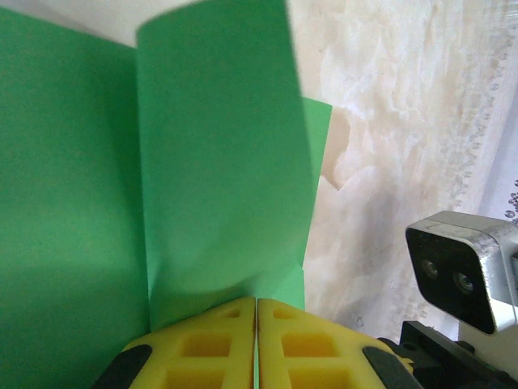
tool tip to the green paper near 219,162, distance please
Answer:
About 0.049 m
